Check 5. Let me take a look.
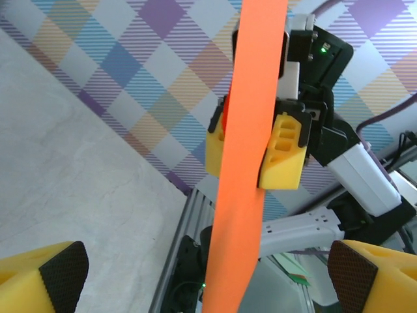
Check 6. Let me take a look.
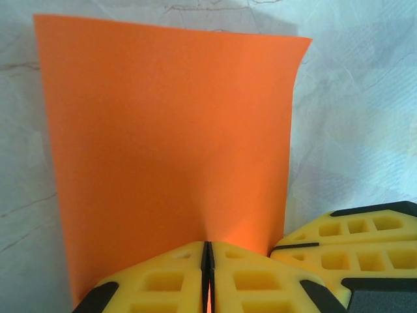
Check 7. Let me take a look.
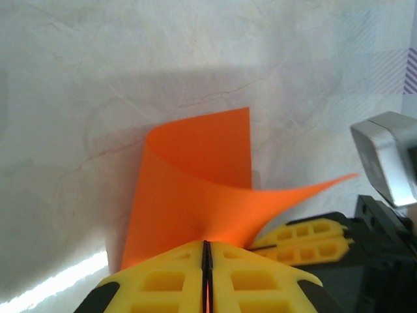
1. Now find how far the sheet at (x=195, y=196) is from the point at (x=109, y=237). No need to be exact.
Somewhere around 41 mm.
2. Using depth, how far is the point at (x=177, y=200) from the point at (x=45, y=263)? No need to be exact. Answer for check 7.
Looks like 54 mm.
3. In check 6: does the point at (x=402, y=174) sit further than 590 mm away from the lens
No.
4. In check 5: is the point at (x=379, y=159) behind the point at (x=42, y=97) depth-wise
Yes.
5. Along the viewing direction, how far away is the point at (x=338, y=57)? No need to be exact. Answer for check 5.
Roughly 269 mm from the viewpoint.
